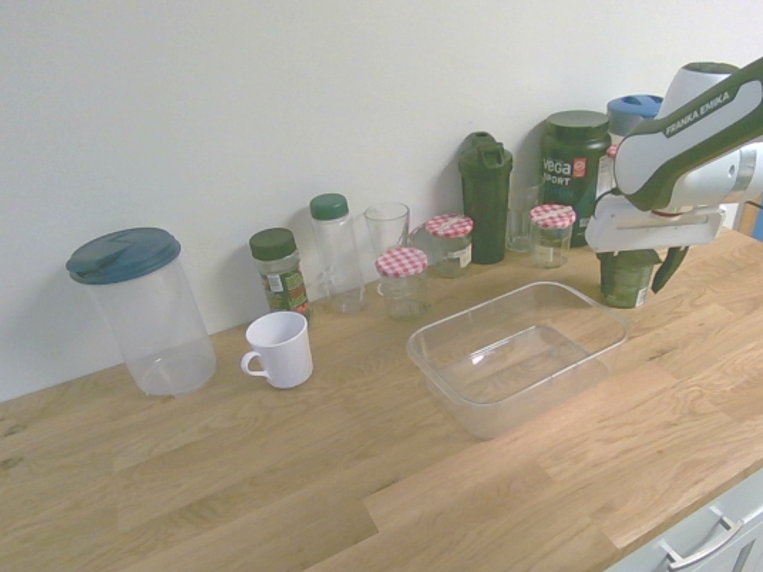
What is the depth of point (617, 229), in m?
0.78
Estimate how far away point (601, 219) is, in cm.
77.0
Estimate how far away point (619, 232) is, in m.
0.79
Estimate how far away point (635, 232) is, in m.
0.79
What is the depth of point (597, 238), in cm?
78.9
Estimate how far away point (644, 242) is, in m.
0.81
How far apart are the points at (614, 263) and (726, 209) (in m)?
0.17
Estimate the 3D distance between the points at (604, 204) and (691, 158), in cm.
22.4
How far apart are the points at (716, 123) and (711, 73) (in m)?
0.17
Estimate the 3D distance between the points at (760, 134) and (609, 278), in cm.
38.3
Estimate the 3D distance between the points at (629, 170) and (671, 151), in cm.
5.7
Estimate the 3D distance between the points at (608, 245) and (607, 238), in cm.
1.4
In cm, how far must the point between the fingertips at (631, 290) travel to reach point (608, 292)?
4.8
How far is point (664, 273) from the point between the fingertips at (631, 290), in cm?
5.5
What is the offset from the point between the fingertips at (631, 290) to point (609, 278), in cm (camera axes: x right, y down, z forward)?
-4.7, -1.6, -4.2
